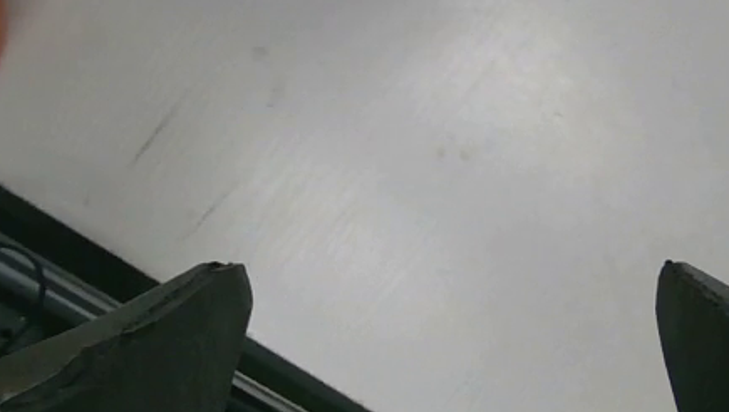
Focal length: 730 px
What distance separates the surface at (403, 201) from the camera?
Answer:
roughly 358 mm
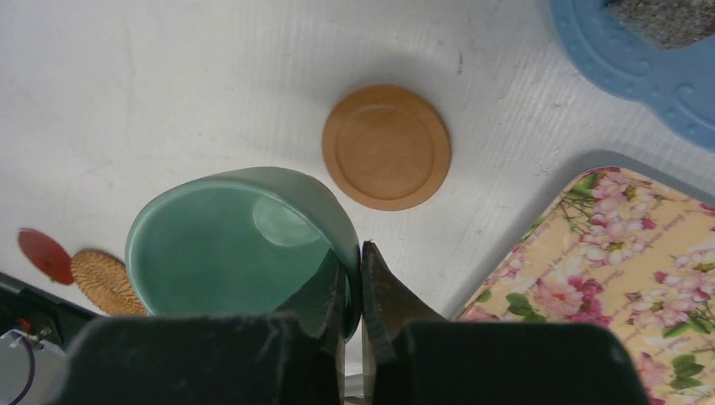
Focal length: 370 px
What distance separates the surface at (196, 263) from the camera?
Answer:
roughly 158 mm
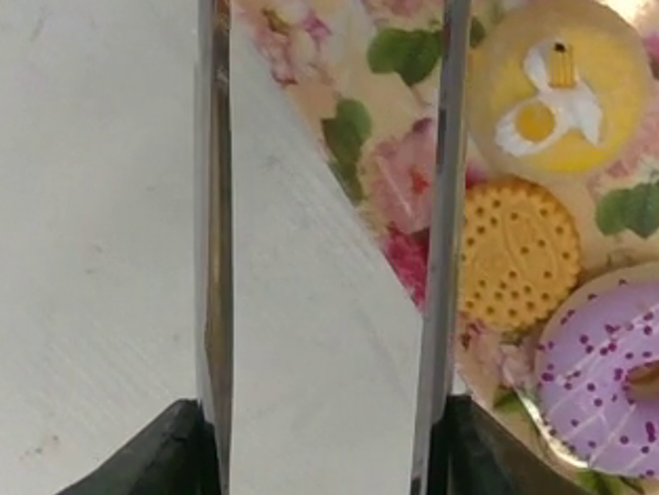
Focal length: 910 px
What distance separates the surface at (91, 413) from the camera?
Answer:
roughly 352 mm
